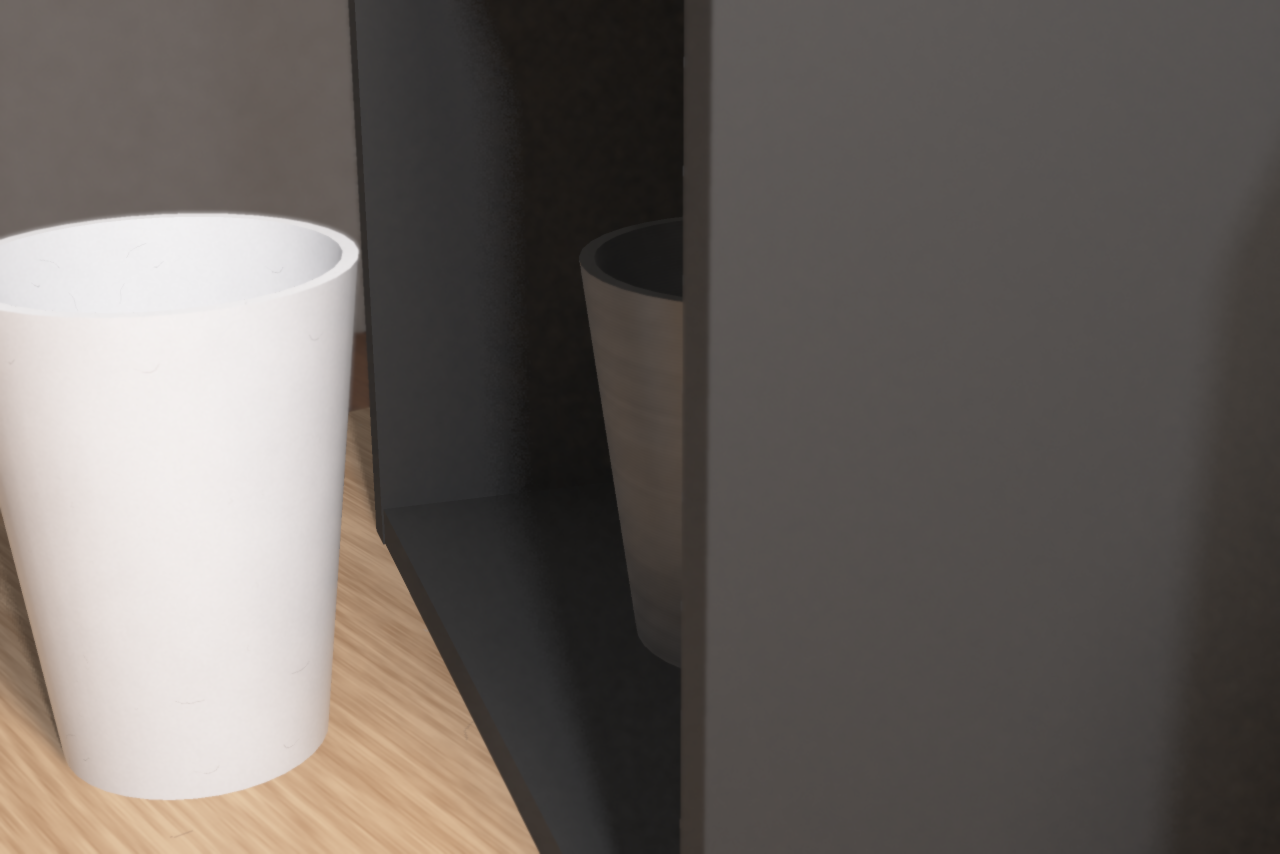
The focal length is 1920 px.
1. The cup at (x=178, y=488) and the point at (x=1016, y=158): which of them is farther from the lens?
The cup at (x=178, y=488)
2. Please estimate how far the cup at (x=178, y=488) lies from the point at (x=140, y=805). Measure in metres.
Approx. 0.067 meters
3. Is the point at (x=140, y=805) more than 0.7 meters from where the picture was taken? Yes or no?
No
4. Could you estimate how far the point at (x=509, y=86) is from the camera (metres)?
Approx. 0.451 meters
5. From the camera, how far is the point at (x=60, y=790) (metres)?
Approx. 0.367 meters
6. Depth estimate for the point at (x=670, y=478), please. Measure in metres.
Approx. 0.373 meters
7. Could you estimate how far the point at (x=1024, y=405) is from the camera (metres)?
Approx. 0.242 meters
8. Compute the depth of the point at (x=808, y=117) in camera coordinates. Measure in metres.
Approx. 0.220 meters
